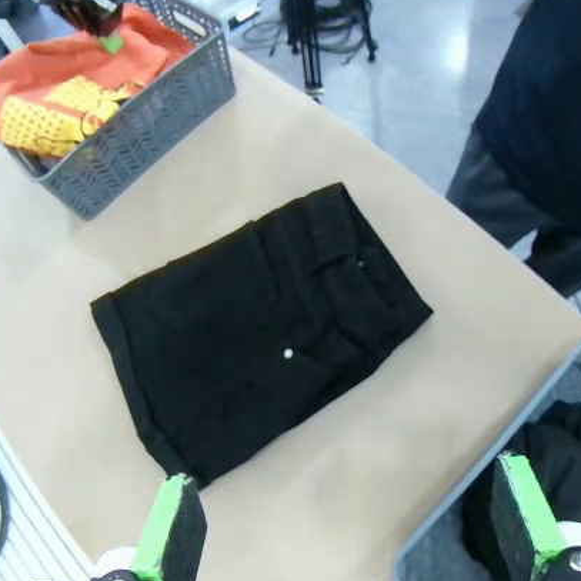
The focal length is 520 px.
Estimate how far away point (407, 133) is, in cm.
164.3
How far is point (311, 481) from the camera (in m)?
0.523
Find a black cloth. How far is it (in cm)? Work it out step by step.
Position in the image: (236, 340)
Edge pixels: (129, 405), (387, 252)
Span in pixels = sqrt((387 - 129)^2 + (405 - 252)^2) = 300 px
True span ≈ 32.6 cm
Depth = focal length * true span / span in pixels = 520 * 32.6 / 300 = 56.5 cm
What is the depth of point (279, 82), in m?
0.656
